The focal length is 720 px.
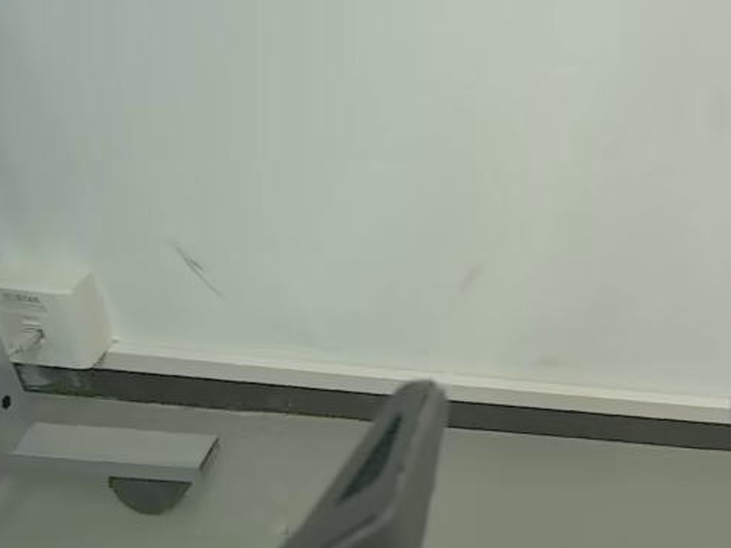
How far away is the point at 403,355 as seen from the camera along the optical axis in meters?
0.76

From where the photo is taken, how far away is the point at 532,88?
59.2cm

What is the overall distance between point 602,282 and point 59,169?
50.7 centimetres

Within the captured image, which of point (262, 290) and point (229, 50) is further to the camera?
point (262, 290)

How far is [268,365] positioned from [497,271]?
10.62 inches

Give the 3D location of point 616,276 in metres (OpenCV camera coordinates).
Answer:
(0.236, -0.001, 0.656)

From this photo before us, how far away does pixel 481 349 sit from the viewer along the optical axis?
737mm

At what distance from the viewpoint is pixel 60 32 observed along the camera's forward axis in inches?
26.77

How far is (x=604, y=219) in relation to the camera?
63.0 centimetres

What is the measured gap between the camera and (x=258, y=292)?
768mm

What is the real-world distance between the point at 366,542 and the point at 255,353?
0.74 meters

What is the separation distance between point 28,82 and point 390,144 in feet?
1.01

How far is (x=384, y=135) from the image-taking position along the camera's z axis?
64.9 centimetres

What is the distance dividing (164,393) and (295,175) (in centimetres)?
30.9

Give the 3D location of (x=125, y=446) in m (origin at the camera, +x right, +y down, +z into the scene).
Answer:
(-0.208, 0.155, 0.704)

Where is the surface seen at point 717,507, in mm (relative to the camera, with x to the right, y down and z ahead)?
(352, 239, 655)

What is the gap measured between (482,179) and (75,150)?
364 millimetres

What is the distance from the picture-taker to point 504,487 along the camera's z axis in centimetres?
71.1

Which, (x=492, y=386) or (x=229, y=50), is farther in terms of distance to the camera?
(x=492, y=386)

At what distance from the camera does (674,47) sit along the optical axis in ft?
1.79

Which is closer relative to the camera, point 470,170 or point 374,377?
point 470,170
